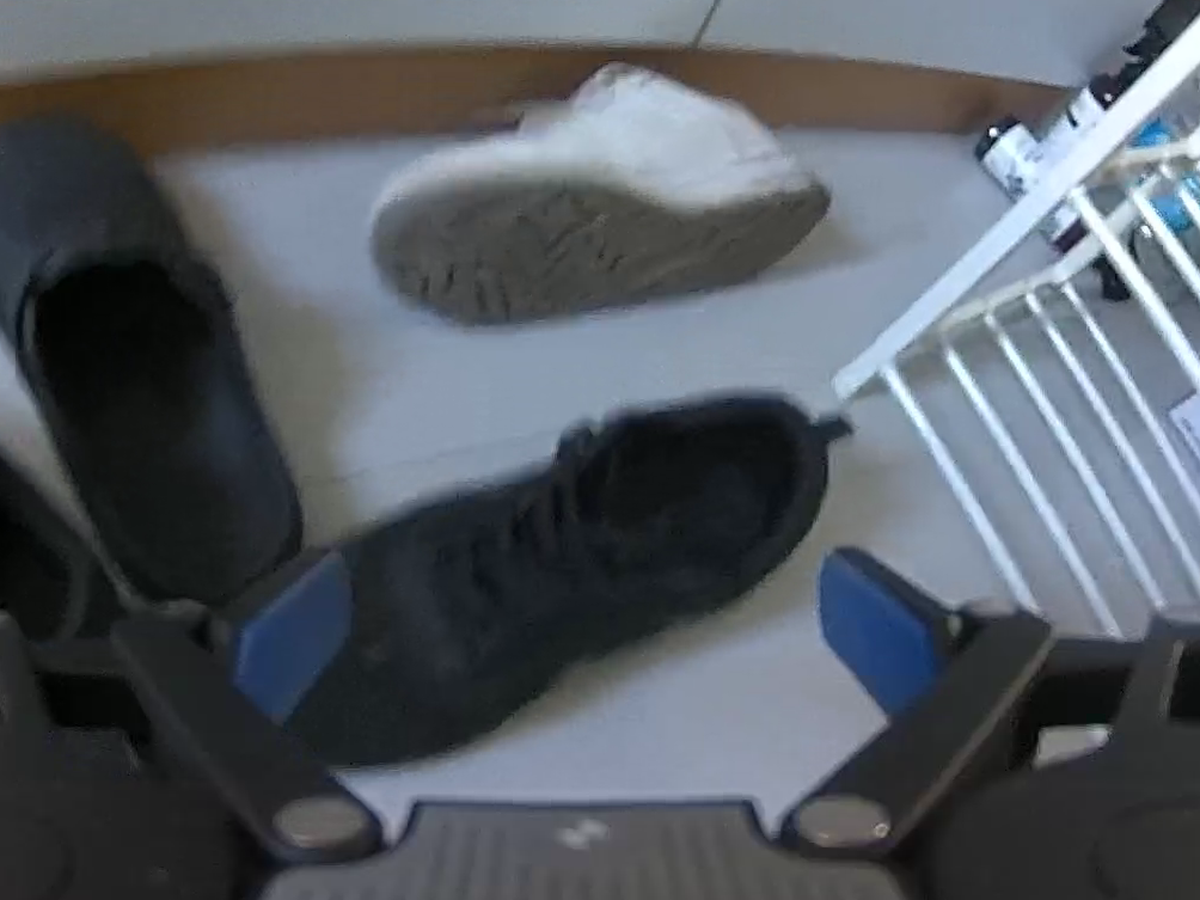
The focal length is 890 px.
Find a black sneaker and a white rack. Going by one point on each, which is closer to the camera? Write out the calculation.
Black sneaker: pixel (659, 514), depth ≈ 36.1 cm
White rack: pixel (1090, 499), depth ≈ 59.1 cm
Compare the depths: 36.1 < 59.1
Closer: black sneaker
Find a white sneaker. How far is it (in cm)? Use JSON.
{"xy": [638, 191], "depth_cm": 47.0}
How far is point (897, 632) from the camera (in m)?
0.11
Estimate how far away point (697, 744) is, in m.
0.41
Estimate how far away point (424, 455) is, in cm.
45.6
